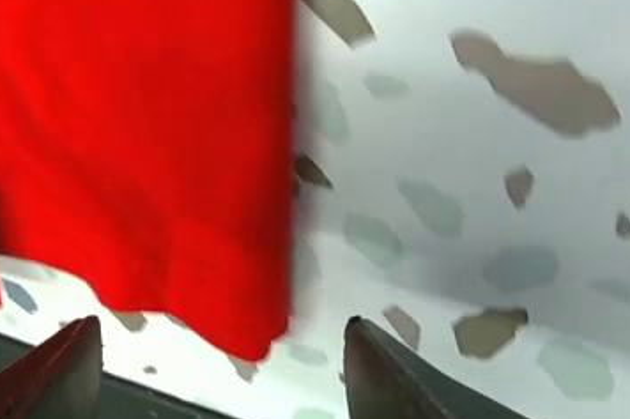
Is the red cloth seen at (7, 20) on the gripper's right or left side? left
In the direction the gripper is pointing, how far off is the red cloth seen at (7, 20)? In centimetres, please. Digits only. 6.5
